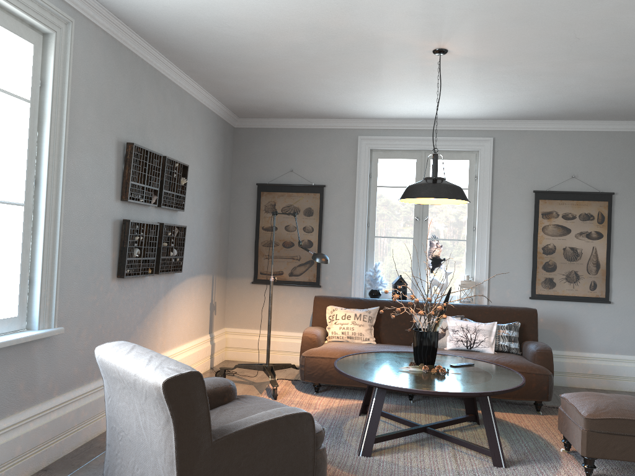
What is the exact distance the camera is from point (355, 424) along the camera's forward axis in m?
4.01

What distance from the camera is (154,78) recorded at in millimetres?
4311

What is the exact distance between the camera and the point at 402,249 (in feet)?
19.8

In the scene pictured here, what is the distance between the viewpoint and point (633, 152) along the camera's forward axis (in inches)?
222

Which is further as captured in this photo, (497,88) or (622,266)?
(622,266)

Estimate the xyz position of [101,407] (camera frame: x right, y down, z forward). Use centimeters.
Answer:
(-143, 115, 365)

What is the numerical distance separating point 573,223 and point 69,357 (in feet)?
15.9

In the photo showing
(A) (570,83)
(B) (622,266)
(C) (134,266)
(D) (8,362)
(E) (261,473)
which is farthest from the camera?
(B) (622,266)

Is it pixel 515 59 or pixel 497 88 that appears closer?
pixel 515 59

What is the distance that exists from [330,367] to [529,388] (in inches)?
64.2

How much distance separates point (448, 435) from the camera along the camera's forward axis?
367cm

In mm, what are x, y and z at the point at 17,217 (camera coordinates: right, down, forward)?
(-1674, -92, 3063)

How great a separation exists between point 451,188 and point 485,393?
52.3 inches

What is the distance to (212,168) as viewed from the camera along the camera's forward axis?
18.6 feet

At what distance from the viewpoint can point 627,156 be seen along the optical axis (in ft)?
18.6

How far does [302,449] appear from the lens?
8.18ft

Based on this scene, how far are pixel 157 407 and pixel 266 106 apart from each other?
4030 millimetres

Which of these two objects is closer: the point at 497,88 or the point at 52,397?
the point at 52,397

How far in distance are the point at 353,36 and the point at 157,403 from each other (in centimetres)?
269

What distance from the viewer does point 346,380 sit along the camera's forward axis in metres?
4.68

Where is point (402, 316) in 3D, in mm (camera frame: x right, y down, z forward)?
(827, 796, 5335)

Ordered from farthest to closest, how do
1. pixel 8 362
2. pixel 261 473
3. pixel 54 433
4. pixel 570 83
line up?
pixel 570 83, pixel 54 433, pixel 8 362, pixel 261 473

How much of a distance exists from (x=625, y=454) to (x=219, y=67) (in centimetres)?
391
